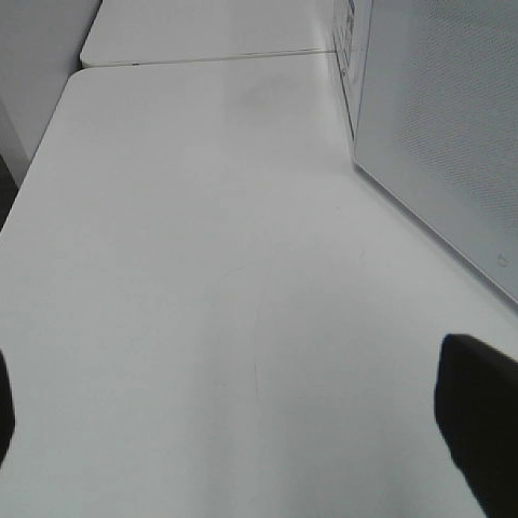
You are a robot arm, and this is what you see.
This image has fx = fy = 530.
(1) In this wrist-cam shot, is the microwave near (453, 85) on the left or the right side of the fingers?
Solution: Right, that's it.
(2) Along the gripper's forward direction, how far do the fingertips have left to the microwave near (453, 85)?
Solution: Close to 283 mm.
